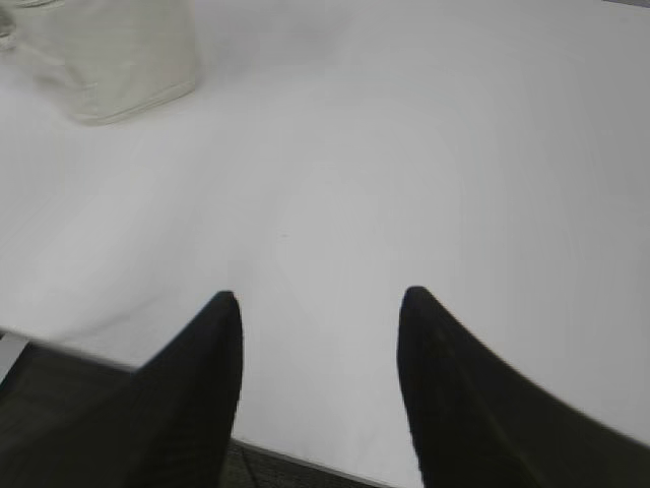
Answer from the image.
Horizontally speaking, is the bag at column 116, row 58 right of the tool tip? no
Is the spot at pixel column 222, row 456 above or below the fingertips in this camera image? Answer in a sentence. In the camera image, the spot at pixel column 222, row 456 is below the fingertips.
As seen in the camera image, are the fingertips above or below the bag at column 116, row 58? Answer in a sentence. The fingertips appear below the bag at column 116, row 58 in the camera image.
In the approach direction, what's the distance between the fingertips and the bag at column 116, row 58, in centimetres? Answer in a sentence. In the gripper's forward direction, the gap from the tips to the bag at column 116, row 58 measures 31cm.
